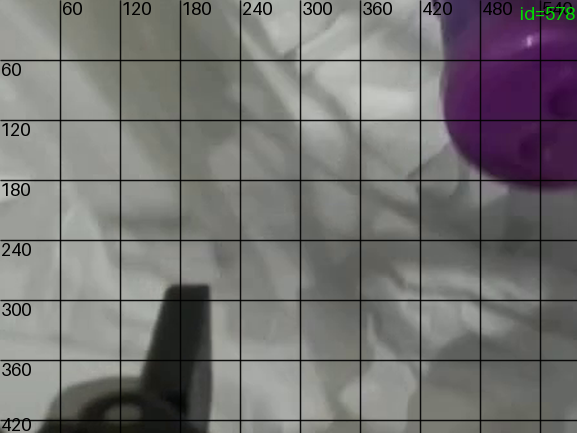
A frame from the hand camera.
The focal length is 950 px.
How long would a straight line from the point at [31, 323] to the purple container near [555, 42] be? 13.9 cm.
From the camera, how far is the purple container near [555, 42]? 17.7 cm.
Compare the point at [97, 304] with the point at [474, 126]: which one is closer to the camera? The point at [474, 126].
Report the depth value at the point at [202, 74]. 23.8 cm.
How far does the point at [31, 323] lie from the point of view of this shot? 23.3 cm.
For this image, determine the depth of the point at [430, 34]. 23.7 cm.
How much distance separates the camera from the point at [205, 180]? 23.2 cm.
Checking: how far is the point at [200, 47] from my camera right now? 23.5 cm.
